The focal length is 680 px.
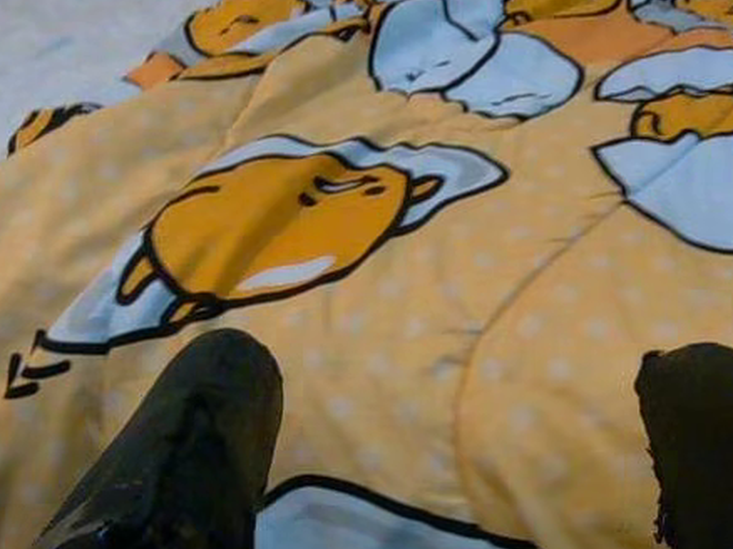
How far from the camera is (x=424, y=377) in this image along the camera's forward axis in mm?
311

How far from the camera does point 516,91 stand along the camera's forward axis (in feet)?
1.634

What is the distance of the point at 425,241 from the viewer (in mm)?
361

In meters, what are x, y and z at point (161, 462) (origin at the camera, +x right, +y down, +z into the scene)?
(-0.020, 0.019, 0.068)

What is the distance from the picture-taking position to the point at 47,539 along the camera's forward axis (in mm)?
61

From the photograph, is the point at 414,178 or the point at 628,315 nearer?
the point at 628,315

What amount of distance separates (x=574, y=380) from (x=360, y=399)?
0.319 feet

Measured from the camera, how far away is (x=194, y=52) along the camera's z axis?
0.615 meters

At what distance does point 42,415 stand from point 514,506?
0.228 meters

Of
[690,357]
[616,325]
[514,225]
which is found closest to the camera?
[690,357]

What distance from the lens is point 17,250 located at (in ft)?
1.230

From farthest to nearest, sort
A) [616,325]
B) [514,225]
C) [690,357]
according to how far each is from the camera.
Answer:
[514,225]
[616,325]
[690,357]

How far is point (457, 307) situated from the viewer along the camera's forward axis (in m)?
0.328

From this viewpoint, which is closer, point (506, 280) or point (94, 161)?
point (506, 280)

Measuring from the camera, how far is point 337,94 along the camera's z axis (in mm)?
495

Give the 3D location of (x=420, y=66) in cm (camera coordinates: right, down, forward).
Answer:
(4.3, -16.2, 53.9)

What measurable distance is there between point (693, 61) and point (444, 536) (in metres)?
0.405

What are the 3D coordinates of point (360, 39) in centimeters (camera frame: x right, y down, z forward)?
(-0.4, -18.1, 53.5)

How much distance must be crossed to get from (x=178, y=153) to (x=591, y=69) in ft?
1.004

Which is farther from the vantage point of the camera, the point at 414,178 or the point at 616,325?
the point at 414,178

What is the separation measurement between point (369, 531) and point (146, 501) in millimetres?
260

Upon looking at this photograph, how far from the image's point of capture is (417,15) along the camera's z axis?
0.571 meters

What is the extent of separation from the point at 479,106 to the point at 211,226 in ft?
0.721
